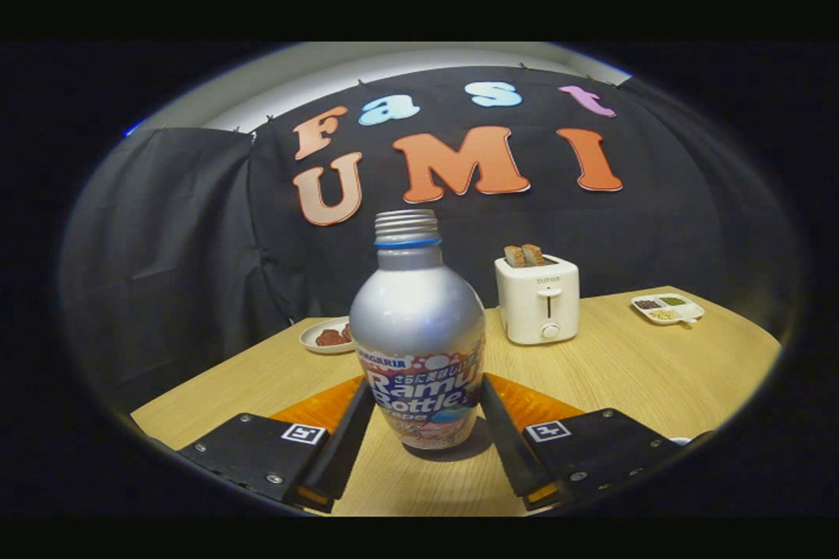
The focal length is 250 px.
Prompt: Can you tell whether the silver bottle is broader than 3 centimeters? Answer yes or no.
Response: Yes

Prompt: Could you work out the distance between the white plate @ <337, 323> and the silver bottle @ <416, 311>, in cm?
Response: About 67.7 centimeters

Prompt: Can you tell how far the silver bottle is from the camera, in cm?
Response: About 10.1 centimeters

